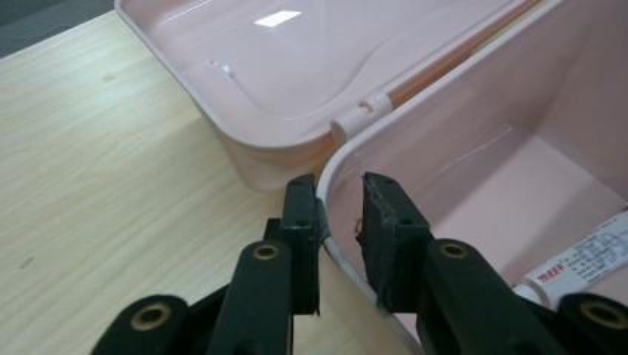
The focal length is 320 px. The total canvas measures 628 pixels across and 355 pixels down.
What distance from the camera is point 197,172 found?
23.4cm

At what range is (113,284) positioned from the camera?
198 mm

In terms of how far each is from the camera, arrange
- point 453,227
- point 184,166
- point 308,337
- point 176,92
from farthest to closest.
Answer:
point 176,92 → point 184,166 → point 453,227 → point 308,337

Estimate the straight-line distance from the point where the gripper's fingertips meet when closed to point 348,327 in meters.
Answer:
0.11

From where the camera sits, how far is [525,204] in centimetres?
22.1

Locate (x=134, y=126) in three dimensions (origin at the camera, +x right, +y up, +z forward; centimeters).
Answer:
(-14.1, 4.0, 25.3)

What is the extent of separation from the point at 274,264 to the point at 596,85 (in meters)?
0.24

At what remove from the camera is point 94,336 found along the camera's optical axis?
0.18 m

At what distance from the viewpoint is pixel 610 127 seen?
0.672ft

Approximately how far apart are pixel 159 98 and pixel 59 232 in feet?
0.40

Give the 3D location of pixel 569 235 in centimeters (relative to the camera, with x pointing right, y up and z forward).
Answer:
(17.1, -3.9, 21.1)

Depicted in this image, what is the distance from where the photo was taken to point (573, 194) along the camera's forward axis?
0.739 feet

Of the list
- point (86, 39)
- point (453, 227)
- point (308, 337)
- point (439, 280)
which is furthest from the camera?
point (86, 39)

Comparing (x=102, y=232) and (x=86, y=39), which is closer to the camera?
(x=102, y=232)

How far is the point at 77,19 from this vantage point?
1274mm

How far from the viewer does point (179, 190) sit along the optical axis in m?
0.23

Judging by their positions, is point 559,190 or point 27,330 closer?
point 27,330

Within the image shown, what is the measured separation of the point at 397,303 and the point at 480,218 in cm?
16.8

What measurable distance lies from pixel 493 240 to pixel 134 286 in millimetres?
232

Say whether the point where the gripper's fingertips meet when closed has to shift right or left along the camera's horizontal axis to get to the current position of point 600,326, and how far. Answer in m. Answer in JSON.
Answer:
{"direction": "right", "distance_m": 0.036}

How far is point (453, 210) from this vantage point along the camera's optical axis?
21.8 centimetres

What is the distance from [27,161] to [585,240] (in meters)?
0.39

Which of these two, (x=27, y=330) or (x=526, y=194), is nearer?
(x=27, y=330)

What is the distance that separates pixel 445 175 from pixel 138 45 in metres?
0.29

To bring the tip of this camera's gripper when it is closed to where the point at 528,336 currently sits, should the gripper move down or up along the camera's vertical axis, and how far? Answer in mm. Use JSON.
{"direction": "down", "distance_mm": 17}

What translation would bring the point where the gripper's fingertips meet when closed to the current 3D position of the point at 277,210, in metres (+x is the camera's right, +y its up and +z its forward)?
(-0.035, -0.017, 0.108)

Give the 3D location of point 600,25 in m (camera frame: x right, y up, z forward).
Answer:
(0.158, 0.083, 0.175)
